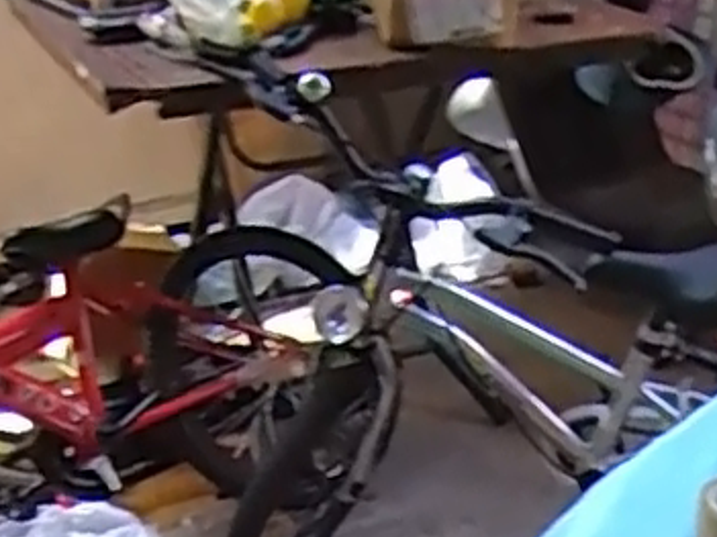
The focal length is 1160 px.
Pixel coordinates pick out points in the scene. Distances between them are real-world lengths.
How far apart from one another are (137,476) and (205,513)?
0.534ft

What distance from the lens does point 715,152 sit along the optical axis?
8.412 ft

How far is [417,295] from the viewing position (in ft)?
5.28

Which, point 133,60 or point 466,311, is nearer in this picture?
point 466,311

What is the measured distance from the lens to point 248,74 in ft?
5.31

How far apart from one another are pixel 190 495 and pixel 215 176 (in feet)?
2.23

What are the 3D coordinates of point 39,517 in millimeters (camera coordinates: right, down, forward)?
(-532, 416, 1962)

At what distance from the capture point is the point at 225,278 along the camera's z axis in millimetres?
2673

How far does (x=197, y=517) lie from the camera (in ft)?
6.68

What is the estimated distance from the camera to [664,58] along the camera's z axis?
2.56 metres

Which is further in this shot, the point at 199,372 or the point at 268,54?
the point at 199,372

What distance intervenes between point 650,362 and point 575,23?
2.299 ft

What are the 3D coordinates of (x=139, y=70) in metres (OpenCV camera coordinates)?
(-0.334, -0.303, 1.801)

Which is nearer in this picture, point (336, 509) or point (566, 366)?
point (566, 366)

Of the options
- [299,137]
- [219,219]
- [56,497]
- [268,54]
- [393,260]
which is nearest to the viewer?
[393,260]

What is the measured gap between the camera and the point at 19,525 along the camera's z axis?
1.95m

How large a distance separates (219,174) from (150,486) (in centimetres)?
68.0

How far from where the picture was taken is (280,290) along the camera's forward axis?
107.18 inches

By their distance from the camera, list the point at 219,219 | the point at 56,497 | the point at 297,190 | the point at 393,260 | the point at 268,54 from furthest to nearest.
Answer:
1. the point at 297,190
2. the point at 219,219
3. the point at 56,497
4. the point at 268,54
5. the point at 393,260

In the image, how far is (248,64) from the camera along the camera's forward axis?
1626 millimetres

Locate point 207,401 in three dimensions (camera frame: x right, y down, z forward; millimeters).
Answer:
(-257, 226, 1993)

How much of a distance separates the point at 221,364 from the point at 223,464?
0.568ft

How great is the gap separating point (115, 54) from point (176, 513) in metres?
0.81
